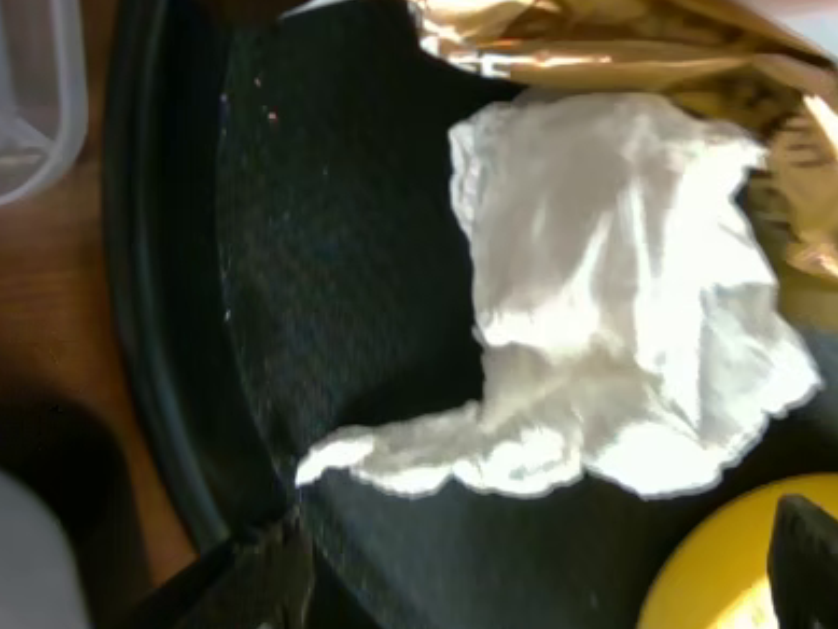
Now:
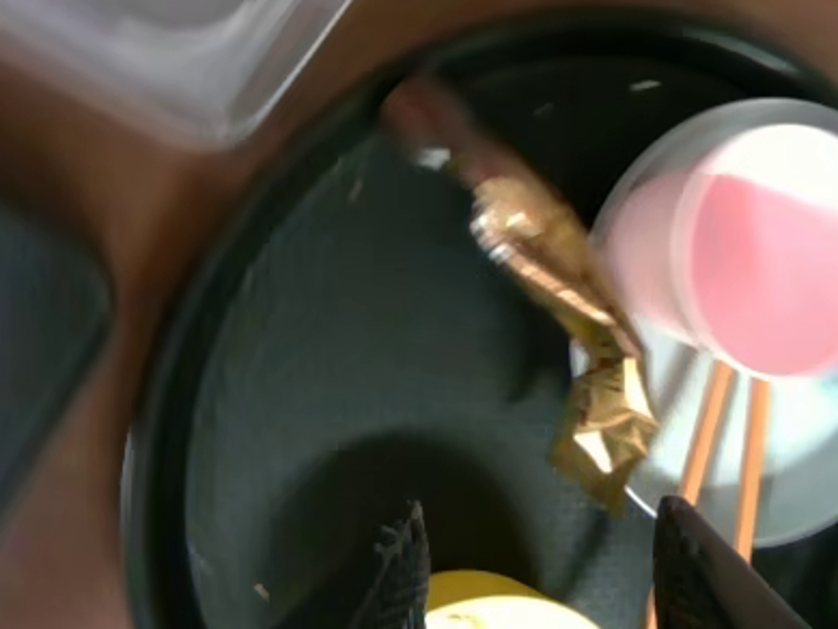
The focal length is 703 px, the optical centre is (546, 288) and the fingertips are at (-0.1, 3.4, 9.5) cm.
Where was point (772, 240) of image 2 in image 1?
out of view
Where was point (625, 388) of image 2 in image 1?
[832, 144]
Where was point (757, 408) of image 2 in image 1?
out of view
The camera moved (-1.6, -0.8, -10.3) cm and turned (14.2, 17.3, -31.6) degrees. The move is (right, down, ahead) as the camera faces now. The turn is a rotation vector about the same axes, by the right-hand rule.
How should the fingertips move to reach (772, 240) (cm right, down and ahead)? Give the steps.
Match in image 1: out of view, so can't triangulate
Estimated depth ≈ 24.3 cm
Right of the camera = (x - centre x) × depth / focal length = (772 - 546) × 24.3 / 703 = 7.8 cm
Down from the camera = (y - centre y) × depth / focal length = (240 - 288) × 24.3 / 703 = -1.7 cm
Offset = (right, down, depth) - fingertips = (7.8, -1.7, 24.3) - (-0.1, 3.4, 9.5) = (7.9, -5.1, 14.8) cm
Between the fingers? no
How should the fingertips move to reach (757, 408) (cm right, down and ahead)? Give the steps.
Match in image 1: out of view, so can't triangulate
Estimated depth ≈ 29.7 cm
Right of the camera = (x - centre x) × depth / focal length = (757 - 546) × 29.7 / 703 = 8.9 cm
Down from the camera = (y - centre y) × depth / focal length = (408 - 288) × 29.7 / 703 = 5.1 cm
Offset = (right, down, depth) - fingertips = (8.9, 5.1, 29.7) - (-0.1, 3.4, 9.5) = (9.0, 1.7, 20.2) cm
Between the fingers? no
